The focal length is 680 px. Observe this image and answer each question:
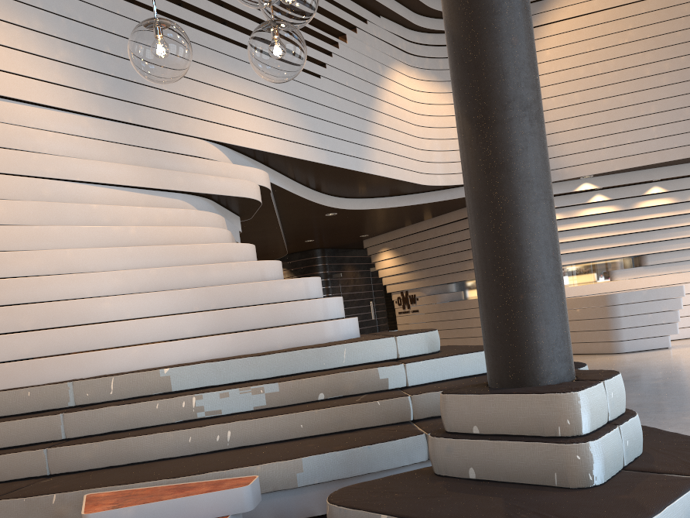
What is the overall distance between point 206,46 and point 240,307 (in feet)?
9.71

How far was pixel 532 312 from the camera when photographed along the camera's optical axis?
9.26ft

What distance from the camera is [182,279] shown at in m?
5.07

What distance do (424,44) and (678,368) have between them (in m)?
6.06

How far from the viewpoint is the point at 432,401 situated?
14.0 feet

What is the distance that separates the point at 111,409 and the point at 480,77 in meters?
2.92

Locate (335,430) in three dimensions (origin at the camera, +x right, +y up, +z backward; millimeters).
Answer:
(-61, -1068, -4170)

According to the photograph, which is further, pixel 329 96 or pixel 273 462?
pixel 329 96

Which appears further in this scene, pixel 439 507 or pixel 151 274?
pixel 151 274

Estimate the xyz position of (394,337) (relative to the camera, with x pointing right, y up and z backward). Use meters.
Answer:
(0.36, -0.57, -4.89)

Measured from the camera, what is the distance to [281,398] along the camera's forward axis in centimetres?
440

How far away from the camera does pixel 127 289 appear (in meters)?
4.85

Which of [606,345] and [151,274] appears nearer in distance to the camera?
[151,274]

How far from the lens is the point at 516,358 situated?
283 cm

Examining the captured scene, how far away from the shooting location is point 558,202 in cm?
1083

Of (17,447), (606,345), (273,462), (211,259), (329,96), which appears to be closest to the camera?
(273,462)

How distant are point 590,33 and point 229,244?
7.39 m

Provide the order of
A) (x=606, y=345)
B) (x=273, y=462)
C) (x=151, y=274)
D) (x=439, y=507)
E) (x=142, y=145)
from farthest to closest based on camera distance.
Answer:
(x=606, y=345)
(x=142, y=145)
(x=151, y=274)
(x=273, y=462)
(x=439, y=507)

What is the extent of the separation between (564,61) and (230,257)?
23.4ft

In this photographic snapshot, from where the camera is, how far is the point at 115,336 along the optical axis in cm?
463

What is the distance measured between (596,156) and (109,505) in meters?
9.08

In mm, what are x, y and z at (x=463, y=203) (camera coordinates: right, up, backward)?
(2002, 929, -11620)

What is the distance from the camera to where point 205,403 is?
14.1ft
